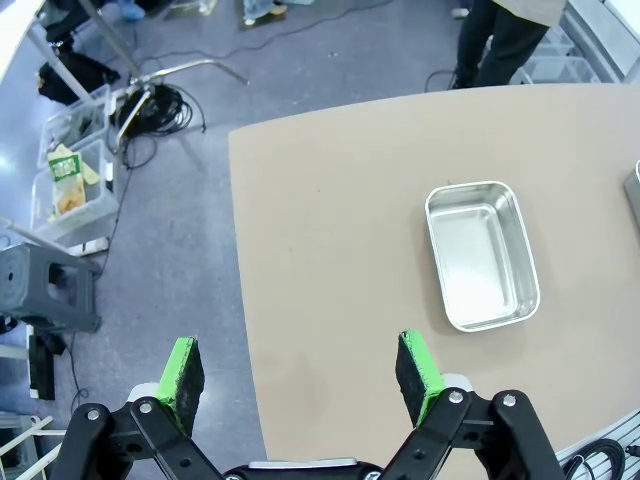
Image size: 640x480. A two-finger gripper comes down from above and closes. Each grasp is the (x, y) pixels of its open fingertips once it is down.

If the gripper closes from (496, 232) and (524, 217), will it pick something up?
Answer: Yes

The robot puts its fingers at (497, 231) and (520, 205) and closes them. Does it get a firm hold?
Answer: Yes

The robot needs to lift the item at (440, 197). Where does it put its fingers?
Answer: [[499, 242], [525, 223]]

